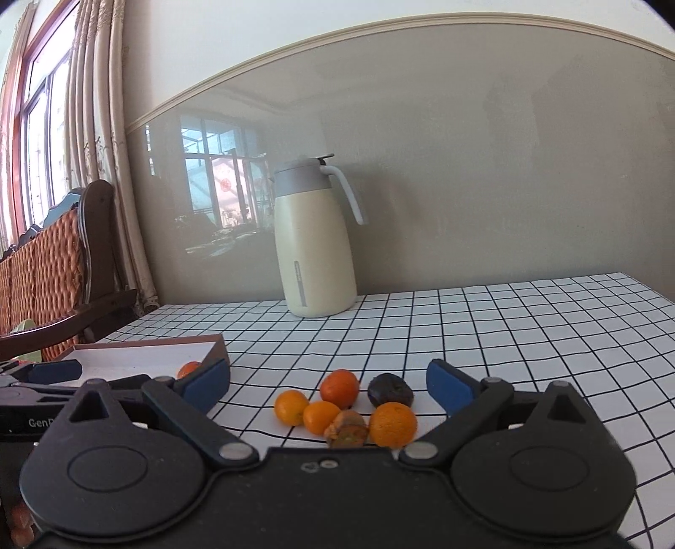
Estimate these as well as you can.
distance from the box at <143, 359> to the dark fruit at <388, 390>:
382 mm
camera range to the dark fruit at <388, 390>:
269 mm
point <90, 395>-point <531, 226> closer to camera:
point <90, 395>
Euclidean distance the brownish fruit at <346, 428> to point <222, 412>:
159 mm
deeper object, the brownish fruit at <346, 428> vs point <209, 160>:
point <209, 160>
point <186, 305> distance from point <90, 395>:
767 mm
